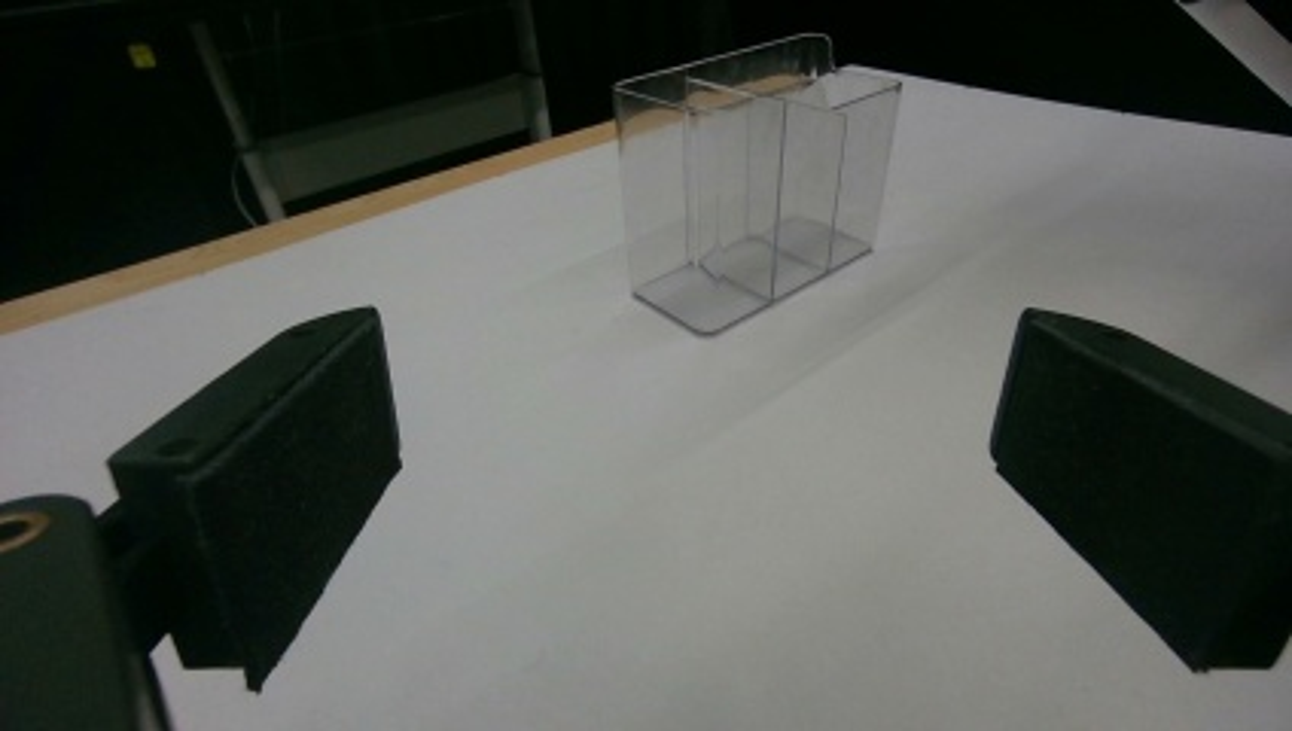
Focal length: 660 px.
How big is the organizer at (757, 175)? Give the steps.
True size ≈ 12.6 cm
Opposite edges: (753, 47), (773, 302)
Apparent size = √((773 - 753)² + (302 - 47)²) = 256 px
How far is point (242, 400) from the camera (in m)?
0.067
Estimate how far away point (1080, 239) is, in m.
0.357
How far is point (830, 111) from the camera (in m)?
0.282
